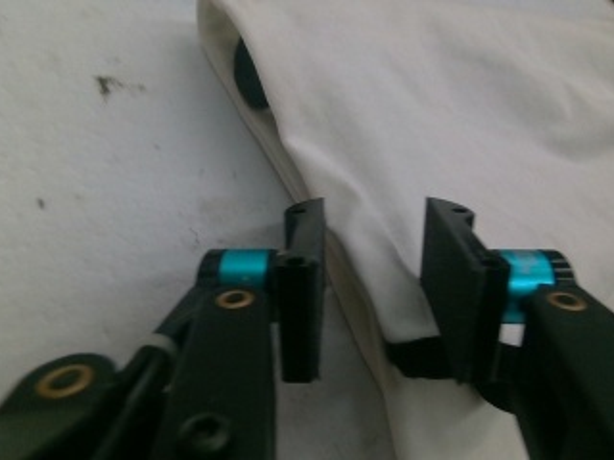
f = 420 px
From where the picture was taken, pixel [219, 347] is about 6.2 cm away.
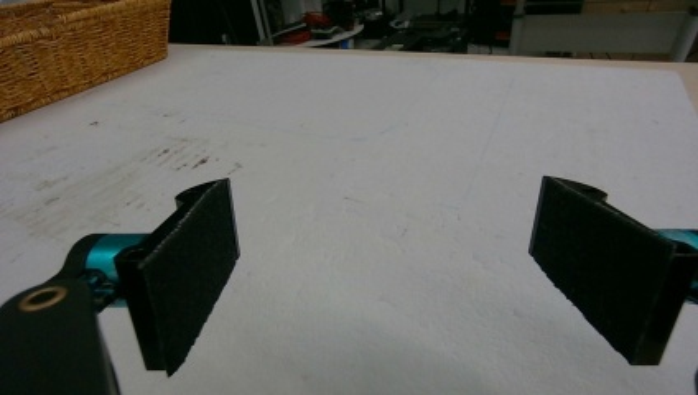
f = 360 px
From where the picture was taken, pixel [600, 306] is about 7.6 cm away.
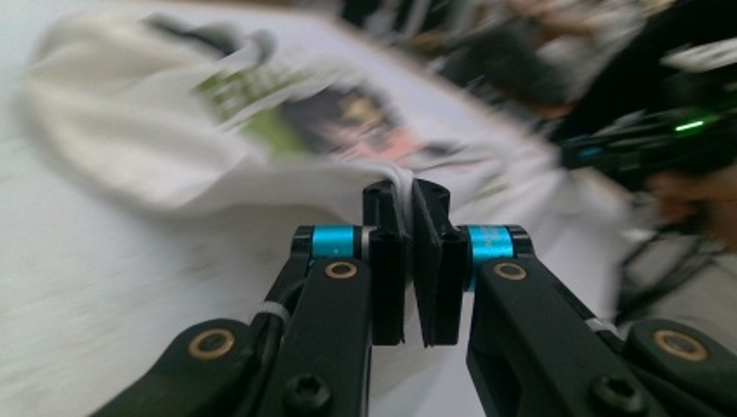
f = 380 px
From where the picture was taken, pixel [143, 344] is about 14.2 cm away.
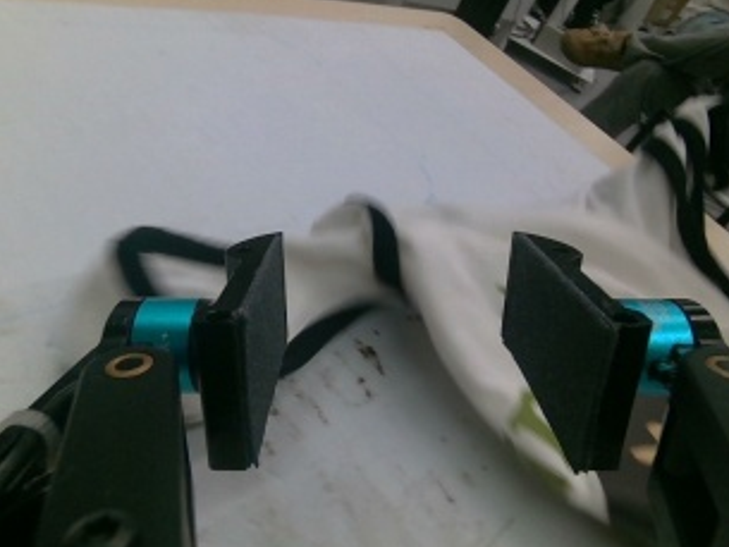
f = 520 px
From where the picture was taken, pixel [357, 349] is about 19.9 cm away.
